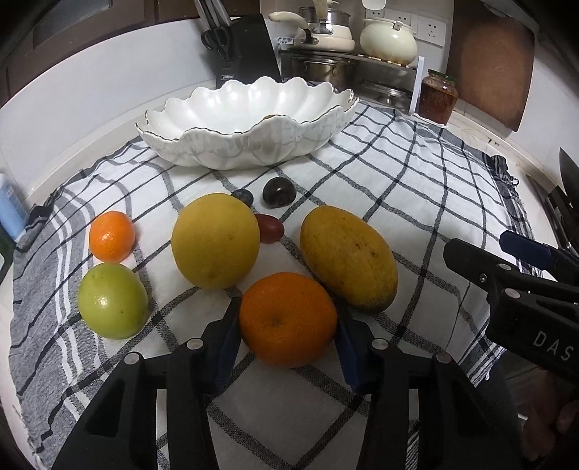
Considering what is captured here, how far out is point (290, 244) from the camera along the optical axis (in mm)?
165

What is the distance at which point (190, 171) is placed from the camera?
23.5cm

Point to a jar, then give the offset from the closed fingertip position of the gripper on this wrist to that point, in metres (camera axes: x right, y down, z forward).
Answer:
(437, 95), offset (0.369, -0.401, 0.227)

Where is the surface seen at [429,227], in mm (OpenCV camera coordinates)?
(133, -17, 177)

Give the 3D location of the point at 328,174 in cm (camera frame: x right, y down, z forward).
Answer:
(4.4, -7.6, 22.7)

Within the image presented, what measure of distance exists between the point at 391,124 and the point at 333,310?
1.291 feet

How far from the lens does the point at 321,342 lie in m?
0.088

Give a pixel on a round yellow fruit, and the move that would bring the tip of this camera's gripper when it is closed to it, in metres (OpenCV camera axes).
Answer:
[215,240], offset (-0.035, -0.037, -0.023)

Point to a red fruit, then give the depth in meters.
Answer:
(270,227), 0.158 meters

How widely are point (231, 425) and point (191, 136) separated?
19.8 cm

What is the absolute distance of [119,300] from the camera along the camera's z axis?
0.311 feet

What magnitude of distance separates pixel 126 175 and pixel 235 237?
0.845ft

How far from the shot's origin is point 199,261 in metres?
0.108

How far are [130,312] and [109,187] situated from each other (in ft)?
0.778

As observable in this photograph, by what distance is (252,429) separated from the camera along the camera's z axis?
8.6cm

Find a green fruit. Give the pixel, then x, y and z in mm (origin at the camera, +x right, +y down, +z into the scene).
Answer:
(112, 302), at (-96, 31, 92)

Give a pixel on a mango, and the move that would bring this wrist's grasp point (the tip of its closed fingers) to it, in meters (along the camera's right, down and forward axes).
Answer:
[349,258], offset (0.034, -0.028, -0.013)

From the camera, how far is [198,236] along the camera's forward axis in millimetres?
107

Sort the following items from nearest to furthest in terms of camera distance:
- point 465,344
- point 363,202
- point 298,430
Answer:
point 298,430
point 465,344
point 363,202

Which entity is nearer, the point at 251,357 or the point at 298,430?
the point at 298,430

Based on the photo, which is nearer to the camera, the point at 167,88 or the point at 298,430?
the point at 298,430

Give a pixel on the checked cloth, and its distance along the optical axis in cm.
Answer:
[397, 173], 23.5 cm

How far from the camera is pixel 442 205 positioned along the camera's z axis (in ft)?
0.654
